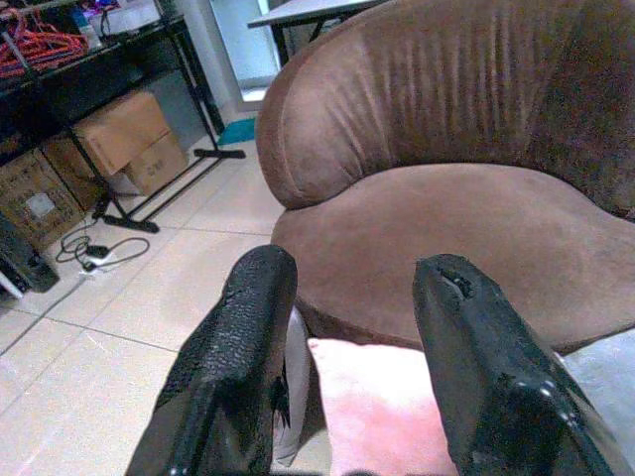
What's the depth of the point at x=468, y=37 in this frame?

About 87.1 centimetres

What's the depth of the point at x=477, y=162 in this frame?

About 95.8 centimetres

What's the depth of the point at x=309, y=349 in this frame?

About 78.5 centimetres

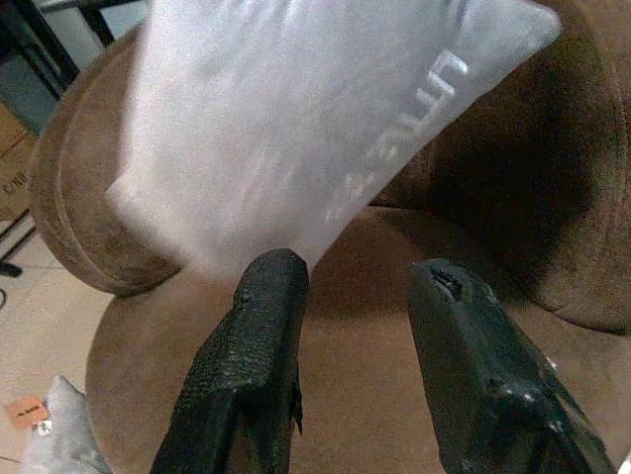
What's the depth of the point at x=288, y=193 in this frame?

About 29.6 centimetres

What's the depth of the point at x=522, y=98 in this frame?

About 44.7 centimetres

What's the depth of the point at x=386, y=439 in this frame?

About 43.3 centimetres

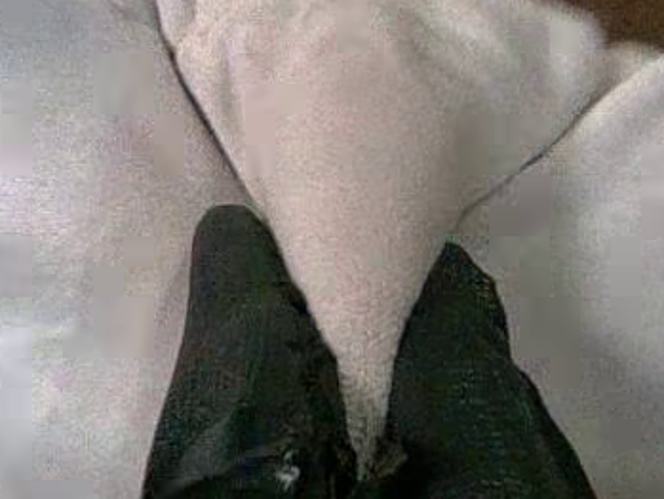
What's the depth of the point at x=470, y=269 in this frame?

About 7.5 centimetres

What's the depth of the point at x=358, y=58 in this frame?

About 10.2 centimetres

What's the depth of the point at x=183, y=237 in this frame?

About 10.0 centimetres

